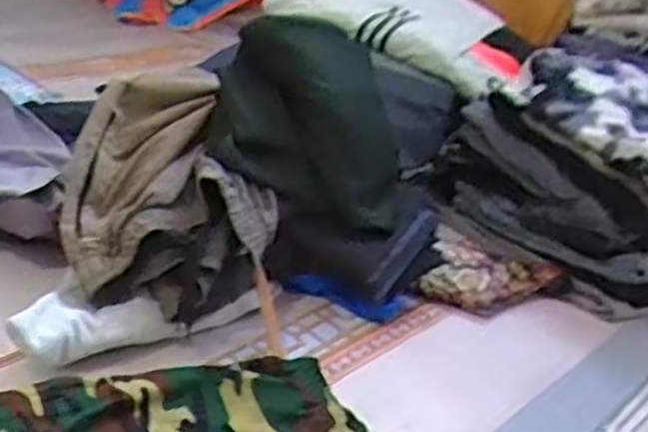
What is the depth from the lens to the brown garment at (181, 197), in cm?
72.9
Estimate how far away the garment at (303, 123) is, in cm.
75.8
